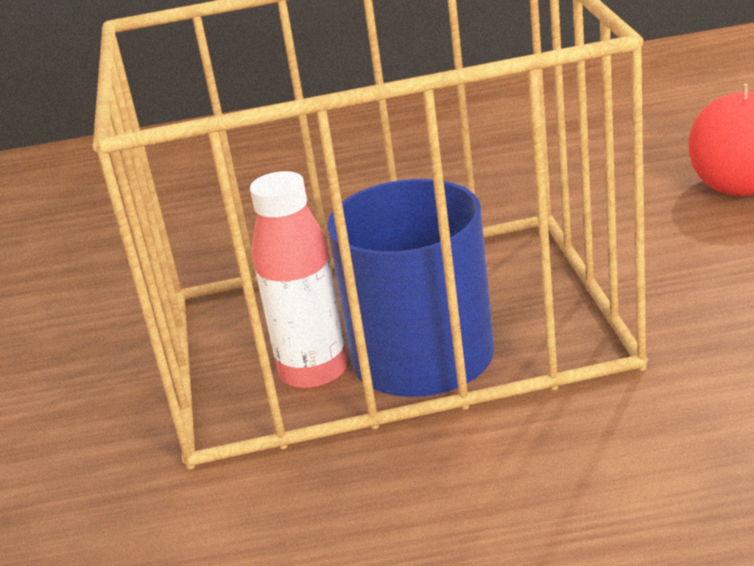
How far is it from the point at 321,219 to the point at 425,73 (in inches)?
20.30

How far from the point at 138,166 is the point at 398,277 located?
7.13 inches

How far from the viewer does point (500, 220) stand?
84.8 cm

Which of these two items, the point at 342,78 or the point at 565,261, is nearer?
the point at 565,261

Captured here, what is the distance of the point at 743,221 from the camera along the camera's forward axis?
80.3 cm

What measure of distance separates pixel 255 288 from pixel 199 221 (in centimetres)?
12.3

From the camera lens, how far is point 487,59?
1269mm

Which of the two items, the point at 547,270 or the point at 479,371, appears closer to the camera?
the point at 547,270

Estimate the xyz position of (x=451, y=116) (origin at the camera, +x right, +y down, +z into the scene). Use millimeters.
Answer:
(64, -145, 1017)

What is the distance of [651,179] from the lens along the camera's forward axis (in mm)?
871

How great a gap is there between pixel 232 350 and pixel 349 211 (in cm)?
12.7

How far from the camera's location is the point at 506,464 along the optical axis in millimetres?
623

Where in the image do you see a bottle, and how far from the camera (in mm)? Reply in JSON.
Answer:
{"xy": [296, 283], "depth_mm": 668}

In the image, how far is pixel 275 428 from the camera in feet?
2.144

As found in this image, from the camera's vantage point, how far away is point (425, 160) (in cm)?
94.9

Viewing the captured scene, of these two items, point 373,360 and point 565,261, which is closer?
point 373,360

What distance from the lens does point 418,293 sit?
2.122 feet

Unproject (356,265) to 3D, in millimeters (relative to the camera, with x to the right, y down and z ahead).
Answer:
(-12, -10, 649)
